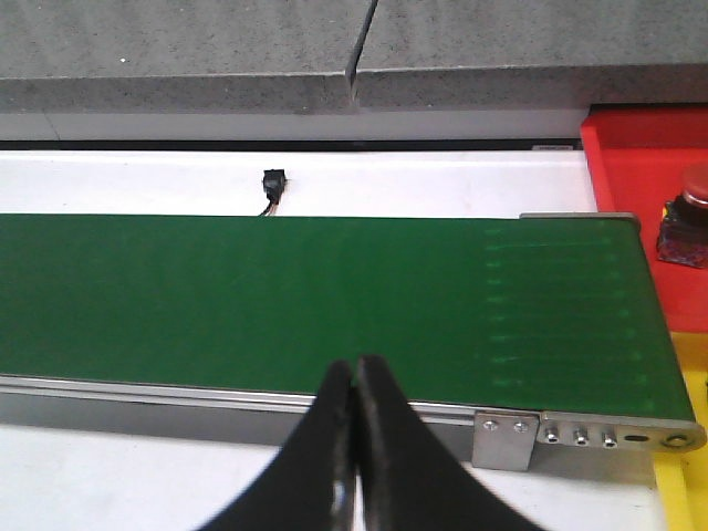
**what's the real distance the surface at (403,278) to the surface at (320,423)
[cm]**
27.9

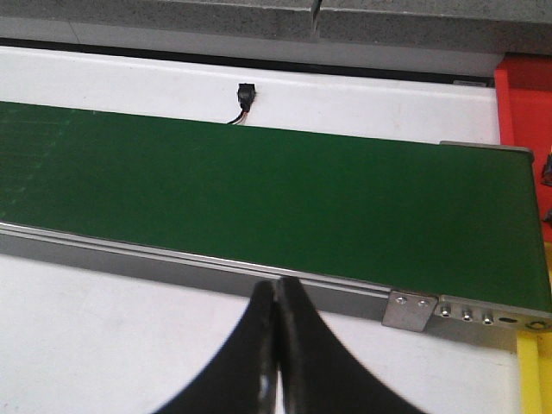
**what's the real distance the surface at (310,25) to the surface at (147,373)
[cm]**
40.8

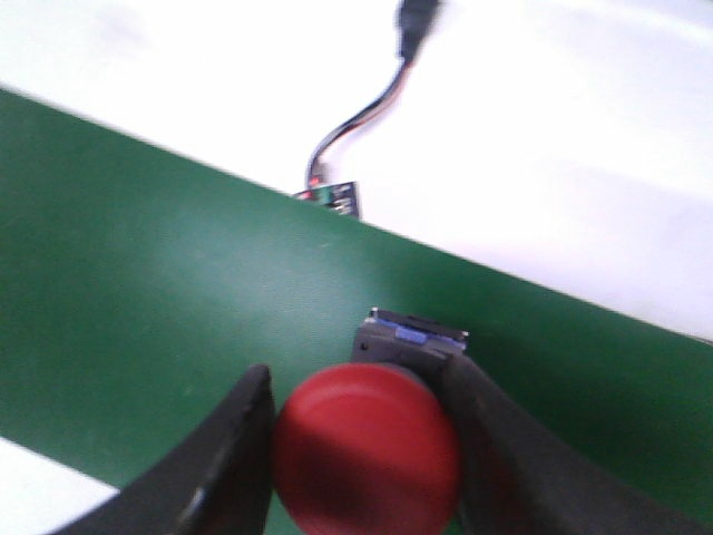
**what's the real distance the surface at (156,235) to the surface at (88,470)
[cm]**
11.0

